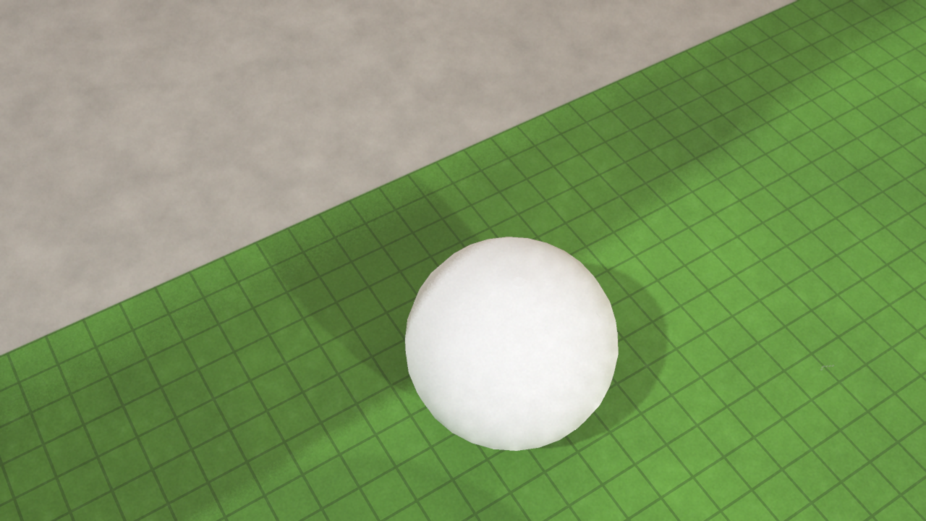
[request] Which of point (630, 330) and point (474, 287) is at the greater distance from the camera?
[reply] point (630, 330)
[request] Looking at this photo, what's the depth of the ball located at (511, 344)?
[reply] about 0.185 m
[request] How far away does point (12, 383) sit from the point where this was shot?
[reply] about 0.226 m
[request] what depth is point (457, 363) at
[reply] about 0.188 m
